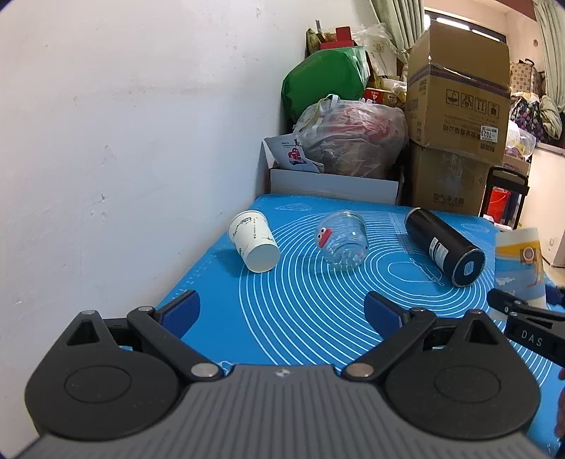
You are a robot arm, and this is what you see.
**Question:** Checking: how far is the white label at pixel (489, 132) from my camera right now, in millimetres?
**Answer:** 507 mm

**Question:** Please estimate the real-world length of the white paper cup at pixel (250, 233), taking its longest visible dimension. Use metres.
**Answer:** 0.097 m

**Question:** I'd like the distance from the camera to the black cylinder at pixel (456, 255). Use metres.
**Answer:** 0.326 m

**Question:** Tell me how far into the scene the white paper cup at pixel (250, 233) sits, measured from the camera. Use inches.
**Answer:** 14.6 in

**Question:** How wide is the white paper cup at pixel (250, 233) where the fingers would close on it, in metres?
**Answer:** 0.054 m

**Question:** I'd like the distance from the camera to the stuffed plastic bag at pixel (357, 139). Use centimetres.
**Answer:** 70.7 cm

